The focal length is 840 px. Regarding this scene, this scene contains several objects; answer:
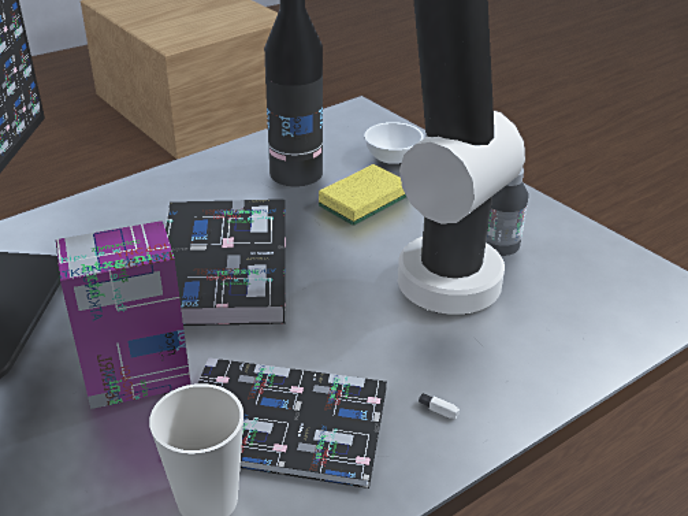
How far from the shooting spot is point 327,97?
2.859 meters

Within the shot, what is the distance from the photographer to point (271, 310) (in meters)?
0.917

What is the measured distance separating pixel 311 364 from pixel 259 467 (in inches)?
5.81

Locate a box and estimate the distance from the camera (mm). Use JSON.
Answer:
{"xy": [125, 312], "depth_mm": 762}

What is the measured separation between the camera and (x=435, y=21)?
2.607 feet

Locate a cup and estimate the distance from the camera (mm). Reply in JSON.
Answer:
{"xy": [199, 429], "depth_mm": 720}

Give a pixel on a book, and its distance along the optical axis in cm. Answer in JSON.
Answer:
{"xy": [230, 260], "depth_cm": 97.8}

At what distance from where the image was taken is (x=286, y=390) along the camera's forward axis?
0.827 meters

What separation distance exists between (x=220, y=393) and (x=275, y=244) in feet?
1.104

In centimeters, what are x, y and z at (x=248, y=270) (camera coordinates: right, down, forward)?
(-11.1, 1.4, 96.3)

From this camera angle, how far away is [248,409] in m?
0.805

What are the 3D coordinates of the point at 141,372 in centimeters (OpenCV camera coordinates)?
(-19.9, 11.3, 81.0)

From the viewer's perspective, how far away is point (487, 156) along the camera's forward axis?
2.805 ft

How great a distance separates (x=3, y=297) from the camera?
94.0 cm

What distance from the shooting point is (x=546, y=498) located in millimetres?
1527

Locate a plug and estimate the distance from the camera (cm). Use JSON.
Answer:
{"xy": [439, 405], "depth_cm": 81.6}

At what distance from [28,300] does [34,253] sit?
0.094 meters
